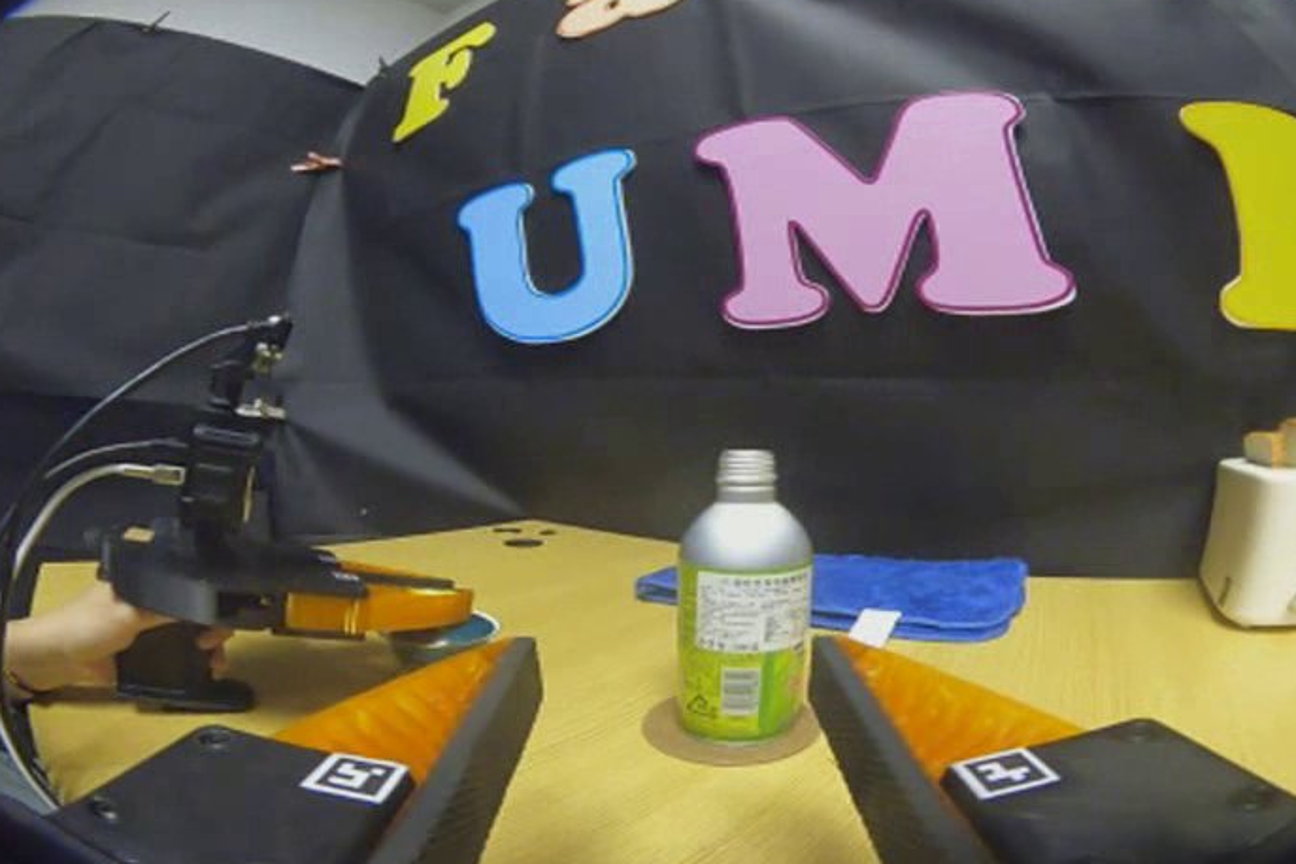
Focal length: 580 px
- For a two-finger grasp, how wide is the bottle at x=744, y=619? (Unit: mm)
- 61 millimetres
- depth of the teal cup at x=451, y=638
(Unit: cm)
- 31.7 centimetres
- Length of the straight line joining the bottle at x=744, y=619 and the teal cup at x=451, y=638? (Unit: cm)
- 19.0 centimetres
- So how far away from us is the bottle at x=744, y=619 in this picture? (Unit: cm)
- 24.0 centimetres
